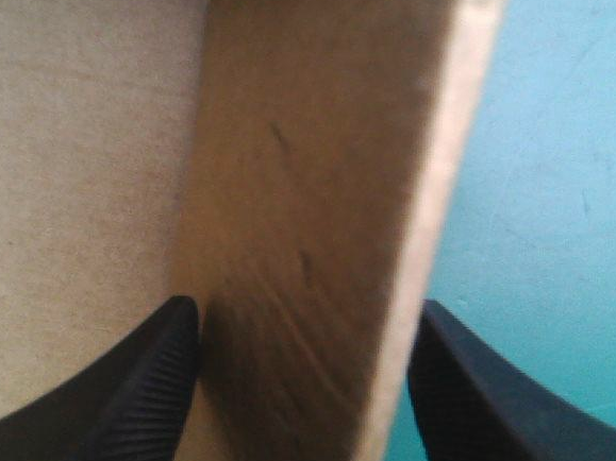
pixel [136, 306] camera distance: 170 mm
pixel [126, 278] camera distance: 167 mm
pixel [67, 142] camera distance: 152 mm
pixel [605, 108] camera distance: 149 mm
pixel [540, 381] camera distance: 178 mm
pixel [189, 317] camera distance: 111 mm
